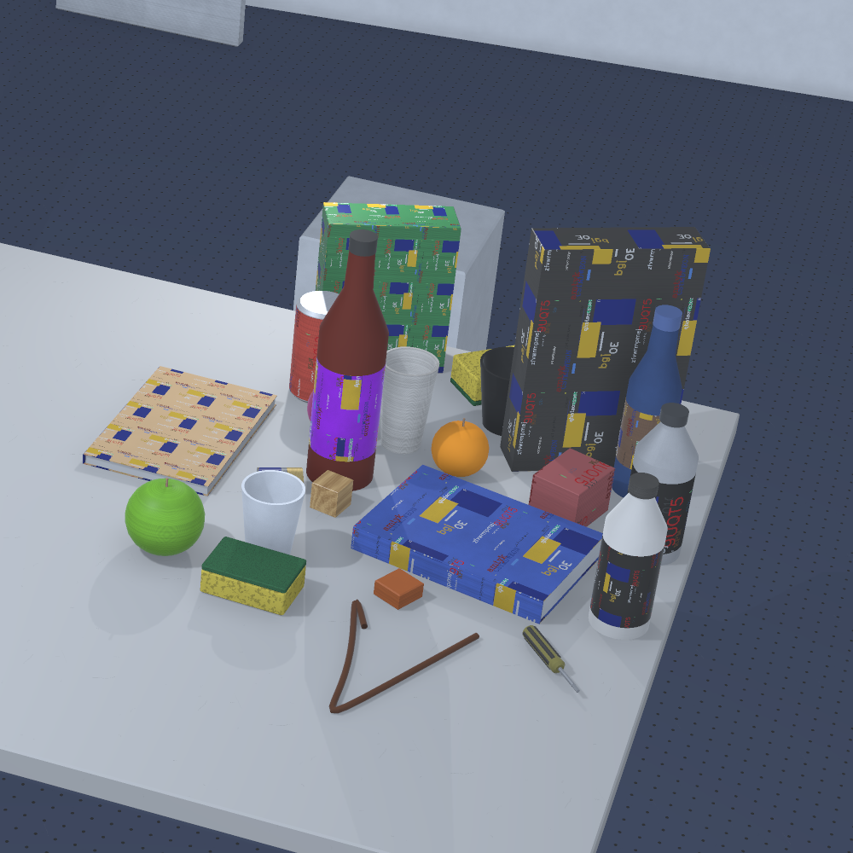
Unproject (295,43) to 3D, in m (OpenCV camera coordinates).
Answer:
(-0.335, -0.981, 5.869)

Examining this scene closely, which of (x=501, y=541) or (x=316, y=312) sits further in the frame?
(x=316, y=312)

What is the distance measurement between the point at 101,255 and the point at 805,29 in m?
2.08

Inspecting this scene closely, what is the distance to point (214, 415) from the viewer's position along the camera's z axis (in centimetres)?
264.9

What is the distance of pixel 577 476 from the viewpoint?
253.6cm

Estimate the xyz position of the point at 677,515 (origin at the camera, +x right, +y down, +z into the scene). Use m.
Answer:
(0.271, 0.096, 2.477)

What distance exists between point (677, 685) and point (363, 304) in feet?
4.72

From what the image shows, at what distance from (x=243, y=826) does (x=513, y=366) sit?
28.78 inches

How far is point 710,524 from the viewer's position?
4130 mm

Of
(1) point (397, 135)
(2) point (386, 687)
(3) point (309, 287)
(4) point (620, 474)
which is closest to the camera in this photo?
(2) point (386, 687)

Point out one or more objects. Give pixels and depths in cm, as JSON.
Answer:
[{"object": "bottle", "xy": [350, 373], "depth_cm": 248.6}, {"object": "sponge", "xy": [252, 575], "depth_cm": 234.9}]

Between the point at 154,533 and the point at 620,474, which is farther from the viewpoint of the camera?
the point at 620,474

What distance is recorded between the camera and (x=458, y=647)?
2.33 m

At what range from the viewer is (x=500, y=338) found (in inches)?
182.74

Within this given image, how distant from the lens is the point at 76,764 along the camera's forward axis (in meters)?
2.12

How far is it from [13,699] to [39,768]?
0.299 feet

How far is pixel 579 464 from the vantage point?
2558 mm

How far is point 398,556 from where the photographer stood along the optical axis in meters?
2.44
